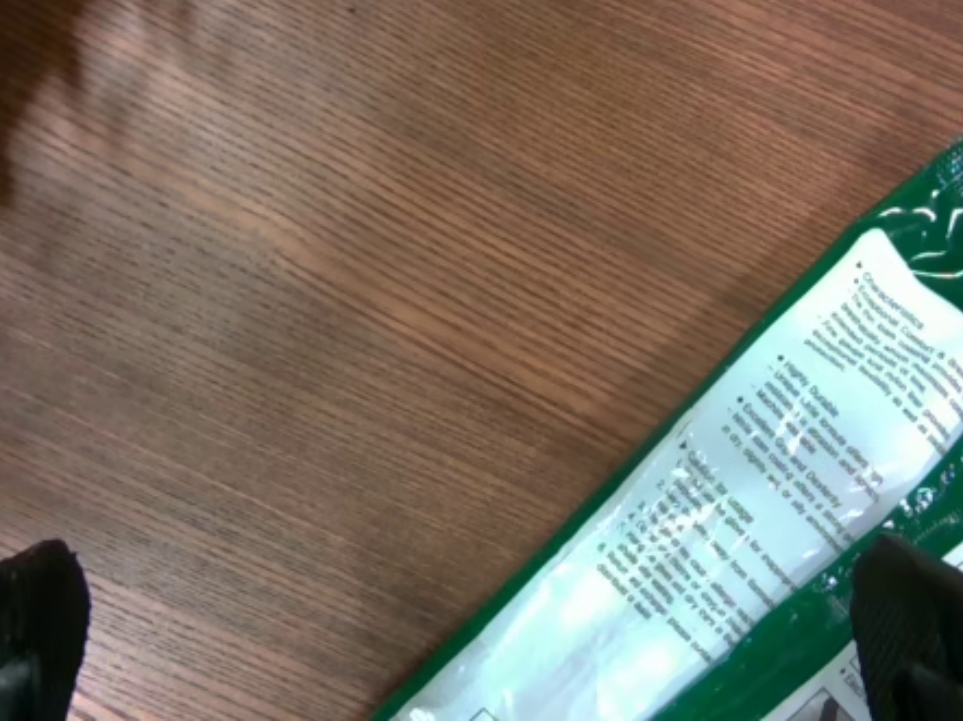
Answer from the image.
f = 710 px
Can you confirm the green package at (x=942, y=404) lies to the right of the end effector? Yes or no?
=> yes
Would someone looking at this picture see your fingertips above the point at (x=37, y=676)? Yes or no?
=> yes
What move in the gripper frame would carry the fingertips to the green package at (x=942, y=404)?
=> 11.7 cm right; 2.3 cm down; 8.1 cm forward
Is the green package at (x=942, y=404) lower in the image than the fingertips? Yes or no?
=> no
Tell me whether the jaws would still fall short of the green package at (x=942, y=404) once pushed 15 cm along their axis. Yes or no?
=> no
